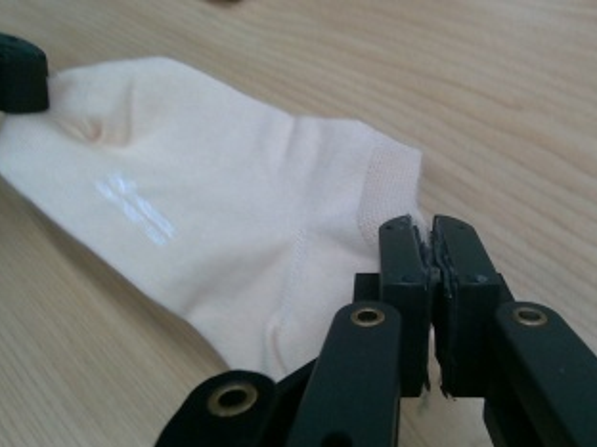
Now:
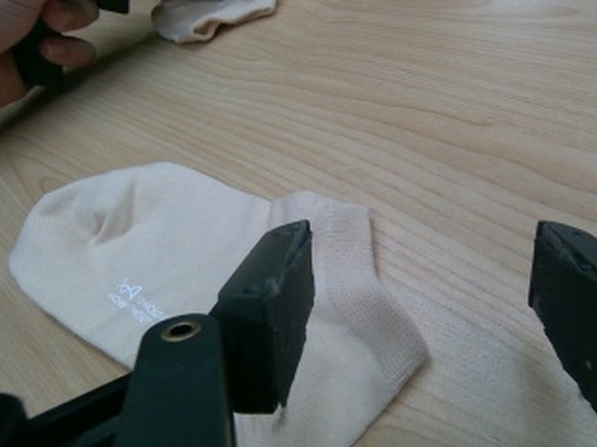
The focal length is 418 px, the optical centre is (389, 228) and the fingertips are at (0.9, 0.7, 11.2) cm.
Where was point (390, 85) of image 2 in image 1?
[427, 56]
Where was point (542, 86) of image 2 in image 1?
[576, 77]
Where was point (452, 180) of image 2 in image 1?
[484, 158]
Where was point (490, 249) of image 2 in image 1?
[518, 228]
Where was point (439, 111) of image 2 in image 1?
[474, 89]
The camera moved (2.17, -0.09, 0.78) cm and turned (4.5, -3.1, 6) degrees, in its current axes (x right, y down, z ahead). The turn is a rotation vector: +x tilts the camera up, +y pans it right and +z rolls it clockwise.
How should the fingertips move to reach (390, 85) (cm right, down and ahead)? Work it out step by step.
Match in image 1: (427, 56)
Lens distortion: small
With the camera's turn undone = (427, 56) rotated by (-4.5, 3.1, -6) degrees = (432, 88)
Disparity in x = 432 - 390 = 42 px
Pixels from centre = 432 - 389 = 43 px
Depth = (focal length * move right - pixels from centre * move ahead) / disparity = (418 * 2.17 - 43 * 0.78) / 42 = (907.06 - 33.54) / 42 = 873.52 / 42 = 20.8 cm
Right of the camera = (x - centre x) * depth / focal length = (390 - 389) * 20.8 / 418 = 0.0 cm
Down from the camera = (y - centre y) * depth / focal length = (85 - 228) * 20.8 / 418 = -7.1 cm
From the fingertips = (right, down, depth) - fingertips = (0.0, -7.1, 20.8) - (0.9, 0.7, 11.2) = (-0.9, -7.8, 9.6) cm
Between the fingers? no
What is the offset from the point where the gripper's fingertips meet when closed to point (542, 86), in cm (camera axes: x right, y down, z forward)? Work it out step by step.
Match in image 1: (576, 77)
Lens distortion: small
With the camera's turn undone = (576, 77) rotated by (-4.5, 3.1, -6) degrees = (583, 90)
Disparity in x = 583 - 542 = 41 px
Pixels from centre = 583 - 389 = 194 px
Depth = (focal length * move right - pixels from centre * move ahead) / disparity = (418 * 2.17 - 194 * 0.78) / 41 = (907.06 - 151.32) / 41 = 755.74 / 41 = 18.4 cm
Right of the camera = (x - centre x) * depth / focal length = (542 - 389) * 18.4 / 418 = 6.7 cm
Down from the camera = (y - centre y) * depth / focal length = (86 - 228) * 18.4 / 418 = -6.3 cm
From the fingertips = (right, down, depth) - fingertips = (6.7, -6.3, 18.4) - (0.9, 0.7, 11.2) = (5.8, -7.0, 7.2) cm
Between the fingers? no
